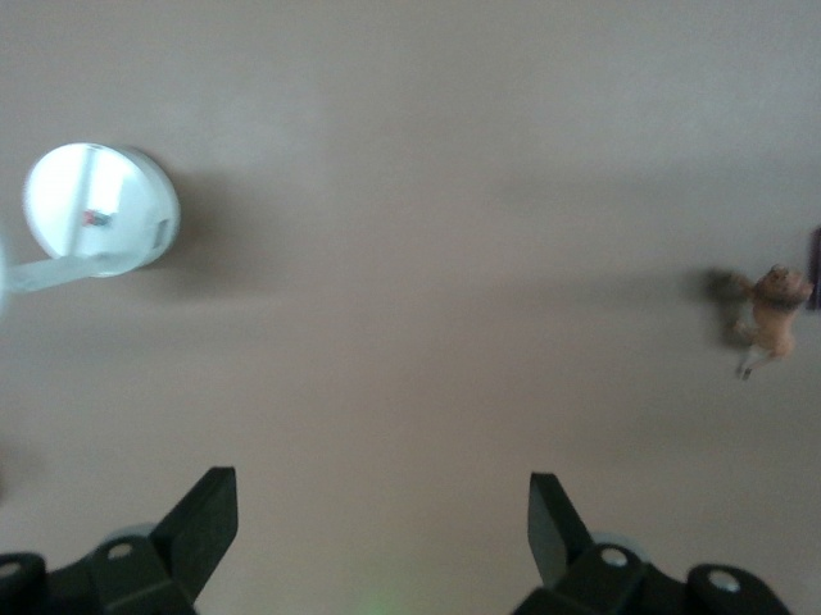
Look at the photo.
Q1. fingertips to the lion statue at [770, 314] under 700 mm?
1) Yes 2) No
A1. 1

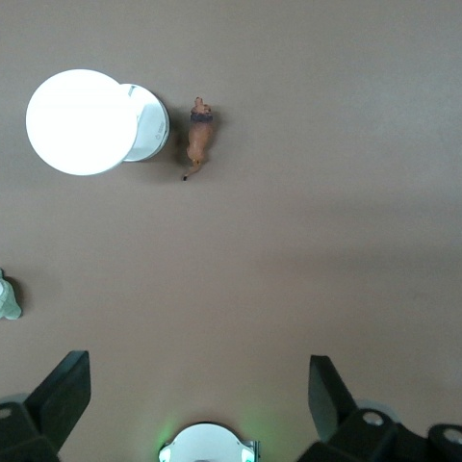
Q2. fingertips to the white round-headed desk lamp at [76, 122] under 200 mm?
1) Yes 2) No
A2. 2

